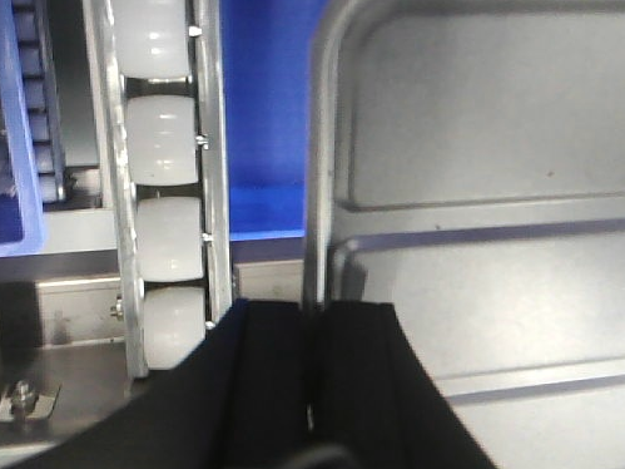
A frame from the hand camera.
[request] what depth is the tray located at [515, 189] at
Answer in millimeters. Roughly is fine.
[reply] Roughly 143 mm
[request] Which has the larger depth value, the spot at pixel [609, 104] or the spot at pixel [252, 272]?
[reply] The spot at pixel [252, 272]
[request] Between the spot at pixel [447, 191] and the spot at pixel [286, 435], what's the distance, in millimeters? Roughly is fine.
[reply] Roughly 74 mm
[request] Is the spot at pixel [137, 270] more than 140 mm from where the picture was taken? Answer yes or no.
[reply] Yes
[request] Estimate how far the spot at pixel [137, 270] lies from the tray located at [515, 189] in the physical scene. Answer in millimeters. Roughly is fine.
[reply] Roughly 137 mm
